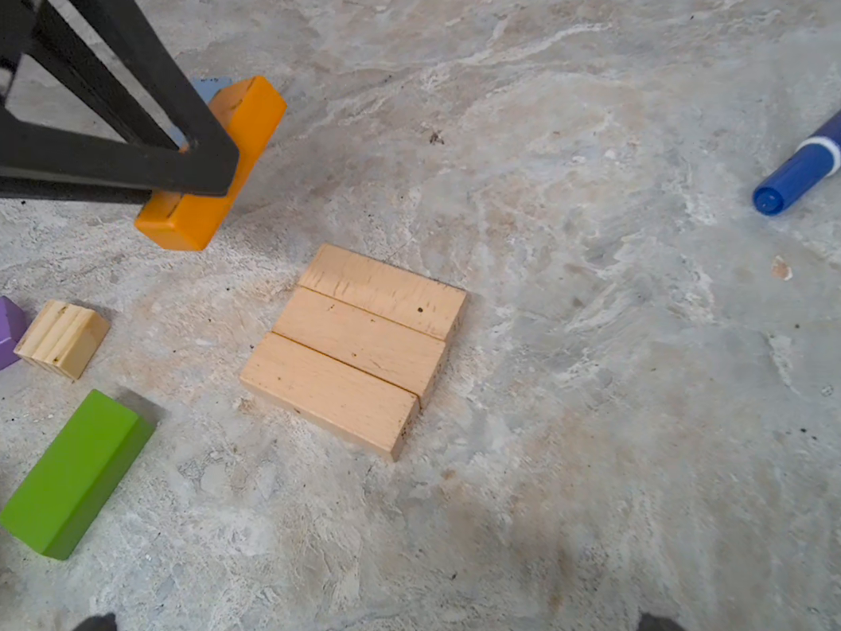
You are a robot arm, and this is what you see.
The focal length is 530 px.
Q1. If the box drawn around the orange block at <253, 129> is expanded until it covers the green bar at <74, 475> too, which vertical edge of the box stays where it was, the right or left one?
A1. right

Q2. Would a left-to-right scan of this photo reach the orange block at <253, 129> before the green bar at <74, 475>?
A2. no

